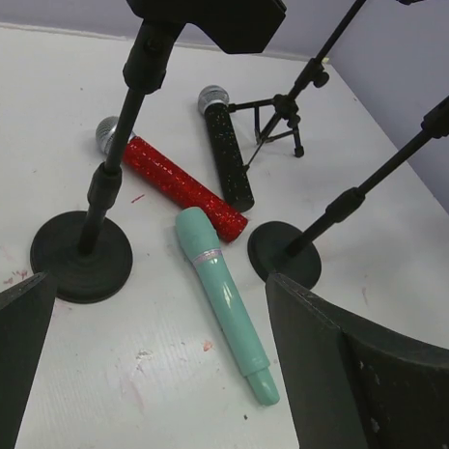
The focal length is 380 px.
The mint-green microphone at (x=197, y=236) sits 29.7 cm from the gripper's fingertips.
